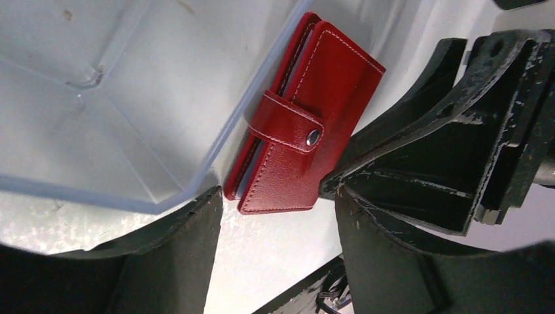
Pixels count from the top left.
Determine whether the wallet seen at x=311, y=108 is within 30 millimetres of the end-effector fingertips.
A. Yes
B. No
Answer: B.
